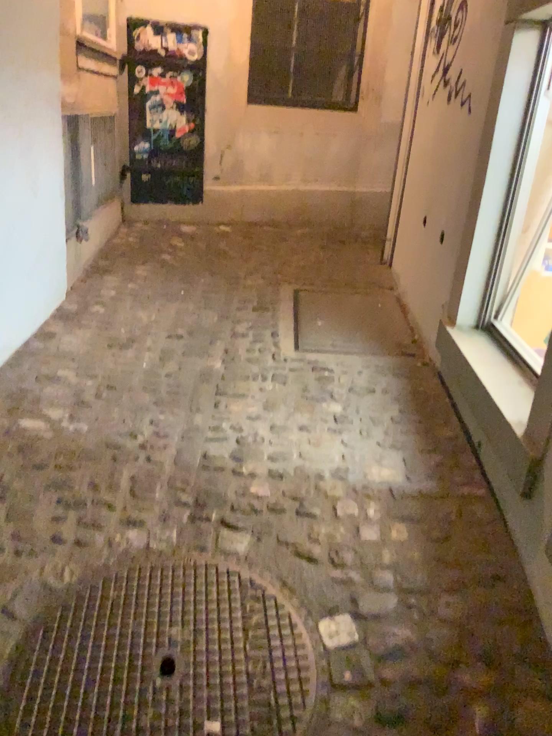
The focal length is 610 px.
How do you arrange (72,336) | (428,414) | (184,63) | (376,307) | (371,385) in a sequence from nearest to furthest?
(428,414) < (371,385) < (72,336) < (376,307) < (184,63)

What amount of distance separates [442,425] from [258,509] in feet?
2.90

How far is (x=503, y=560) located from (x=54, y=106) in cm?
263

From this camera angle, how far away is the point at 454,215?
2.72 meters

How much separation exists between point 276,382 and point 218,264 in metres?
1.73

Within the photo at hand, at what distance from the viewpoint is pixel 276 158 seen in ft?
16.4

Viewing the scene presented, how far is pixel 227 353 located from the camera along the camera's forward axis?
2.91 metres

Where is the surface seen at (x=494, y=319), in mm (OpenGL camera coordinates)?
(901, 167, -2494)

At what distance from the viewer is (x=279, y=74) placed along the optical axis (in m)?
4.73

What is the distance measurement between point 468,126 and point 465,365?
3.55 ft

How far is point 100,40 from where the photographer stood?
3783 mm

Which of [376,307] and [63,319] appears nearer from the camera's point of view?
[63,319]

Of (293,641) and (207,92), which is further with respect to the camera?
(207,92)

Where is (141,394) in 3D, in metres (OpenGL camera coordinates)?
(-0.55, -0.14, -2.51)

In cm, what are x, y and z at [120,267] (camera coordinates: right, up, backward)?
(-99, 59, -390)

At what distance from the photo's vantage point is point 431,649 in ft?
4.80

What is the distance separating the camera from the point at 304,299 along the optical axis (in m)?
3.65

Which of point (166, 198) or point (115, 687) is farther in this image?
point (166, 198)

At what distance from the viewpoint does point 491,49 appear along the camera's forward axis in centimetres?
246

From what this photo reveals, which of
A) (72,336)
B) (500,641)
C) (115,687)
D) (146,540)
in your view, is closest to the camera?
(115,687)

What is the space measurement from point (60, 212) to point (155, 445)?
1.46 metres

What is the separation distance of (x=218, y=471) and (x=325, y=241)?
3260mm

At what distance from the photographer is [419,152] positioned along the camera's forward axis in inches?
140
